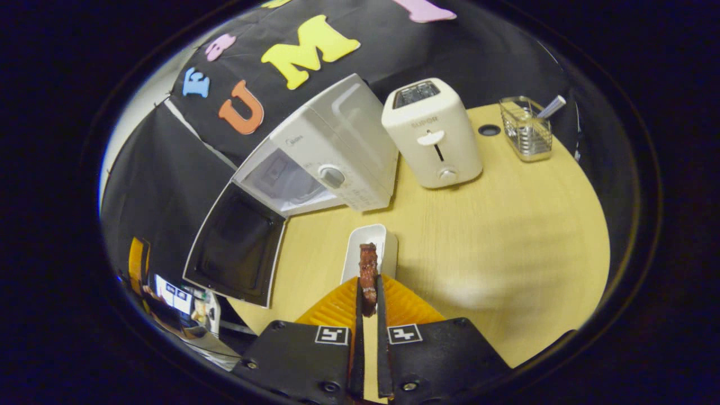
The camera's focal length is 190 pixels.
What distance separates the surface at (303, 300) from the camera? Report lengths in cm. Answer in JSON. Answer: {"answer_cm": 32.8}
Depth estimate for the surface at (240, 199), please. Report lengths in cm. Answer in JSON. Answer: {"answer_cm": 45.3}
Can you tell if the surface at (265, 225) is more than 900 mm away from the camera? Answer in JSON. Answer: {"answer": false}
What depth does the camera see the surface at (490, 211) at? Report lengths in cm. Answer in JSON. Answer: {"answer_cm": 22.0}
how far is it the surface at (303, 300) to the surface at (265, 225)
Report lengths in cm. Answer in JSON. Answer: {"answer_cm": 29.7}
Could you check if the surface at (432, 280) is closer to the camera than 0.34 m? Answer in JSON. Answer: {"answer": true}
